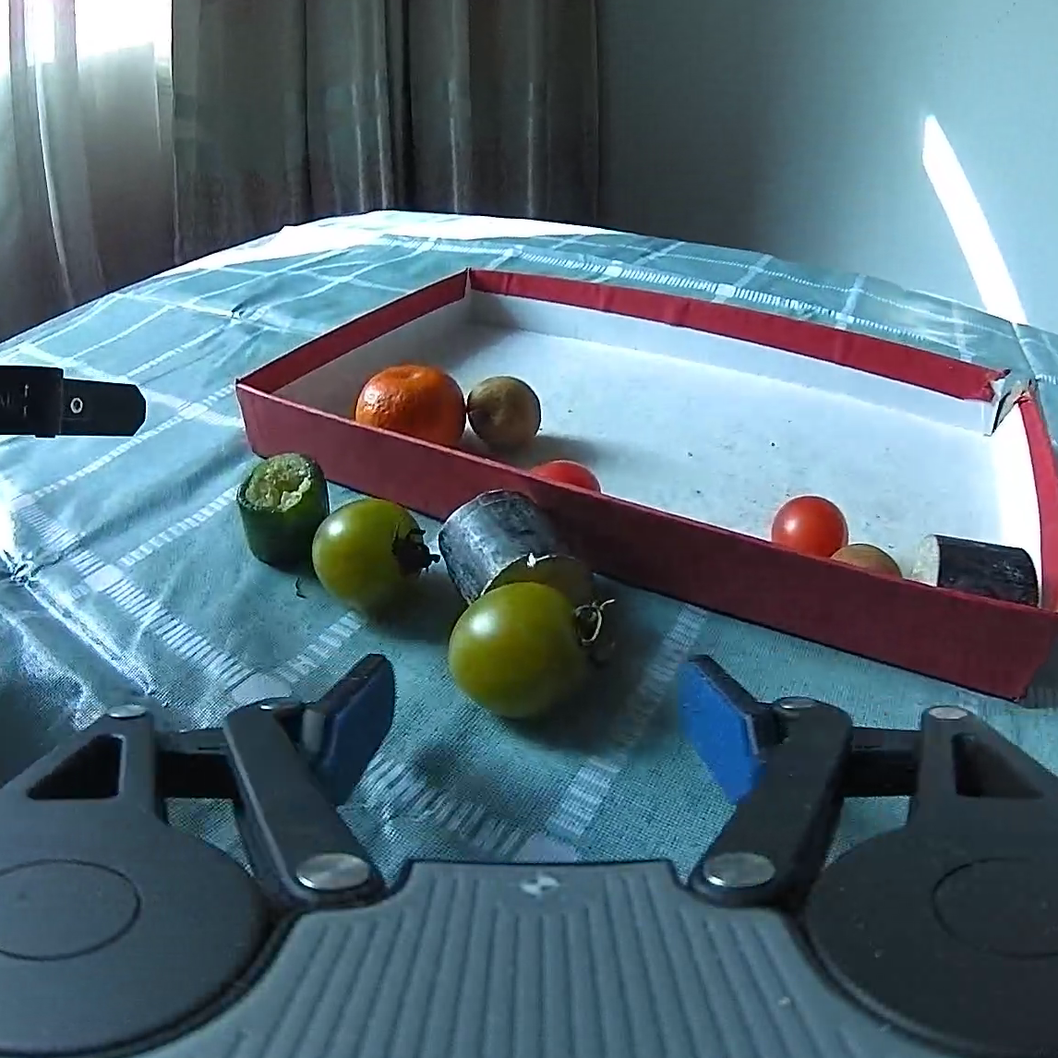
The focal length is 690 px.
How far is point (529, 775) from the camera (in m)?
0.159
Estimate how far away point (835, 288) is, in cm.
51.8
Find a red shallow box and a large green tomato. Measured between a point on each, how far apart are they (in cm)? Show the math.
Red shallow box: at (706, 411), depth: about 31.4 cm
Large green tomato: at (516, 656), depth: about 16.2 cm
Difference across the image: about 11.5 cm
Depth difference = 31.4 - 16.2 = 15.2 cm
Total distance = sqrt(difference across the image^2 + depth difference^2) = sqrt(11.5^2 + 15.2^2) = 19.1 cm
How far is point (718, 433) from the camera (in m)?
0.299
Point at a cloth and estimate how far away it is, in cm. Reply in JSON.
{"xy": [75, 578], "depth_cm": 21.2}
